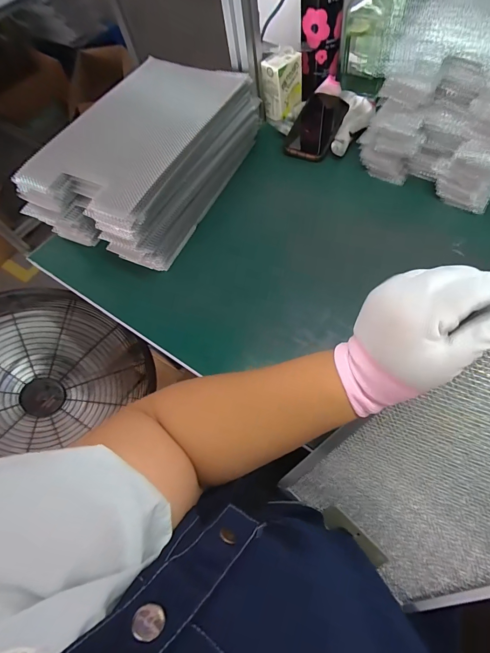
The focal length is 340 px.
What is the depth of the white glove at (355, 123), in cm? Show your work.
Endpoints: (351, 91), (340, 157)
True size ≈ 12.3 cm
Size in the image = sqrt((351 - 340)^2 + (157 - 91)^2) = 67 px
Depth = focal length * true size / size in the image = 340 * 12.3 / 67 = 62.4 cm
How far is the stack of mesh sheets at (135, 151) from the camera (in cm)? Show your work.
Endpoints: (197, 68), (77, 243)
True size ≈ 35.7 cm
Size in the image = sqrt((197 - 77)^2 + (243 - 68)^2) = 212 px
Depth = focal length * true size / size in the image = 340 * 35.7 / 212 = 57.3 cm
